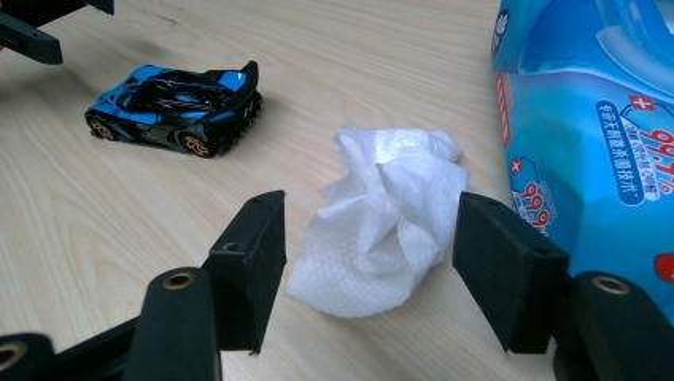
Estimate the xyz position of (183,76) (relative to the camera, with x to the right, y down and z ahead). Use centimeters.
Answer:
(-11.0, -8.2, 24.8)

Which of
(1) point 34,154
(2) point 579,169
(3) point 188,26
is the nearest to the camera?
(2) point 579,169

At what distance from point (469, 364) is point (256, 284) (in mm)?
102

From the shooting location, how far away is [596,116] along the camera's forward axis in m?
0.122

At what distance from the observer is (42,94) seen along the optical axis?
0.334 metres

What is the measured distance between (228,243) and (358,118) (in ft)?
0.588

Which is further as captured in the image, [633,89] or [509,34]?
[509,34]

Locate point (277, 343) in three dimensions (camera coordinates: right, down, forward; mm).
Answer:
(-26, 67, 149)

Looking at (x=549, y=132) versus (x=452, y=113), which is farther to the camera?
(x=452, y=113)

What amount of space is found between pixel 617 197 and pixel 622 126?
0.028 metres

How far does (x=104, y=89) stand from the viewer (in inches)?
12.61

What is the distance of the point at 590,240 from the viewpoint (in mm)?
111

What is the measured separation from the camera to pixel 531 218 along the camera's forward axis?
5.47 inches

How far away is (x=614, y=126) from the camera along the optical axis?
4.65 inches

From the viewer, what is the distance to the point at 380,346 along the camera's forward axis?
0.141 m

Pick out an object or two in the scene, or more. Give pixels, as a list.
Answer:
- crumpled wipe (382, 218)

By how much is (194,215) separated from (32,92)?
278 millimetres

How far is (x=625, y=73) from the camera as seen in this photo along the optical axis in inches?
4.93
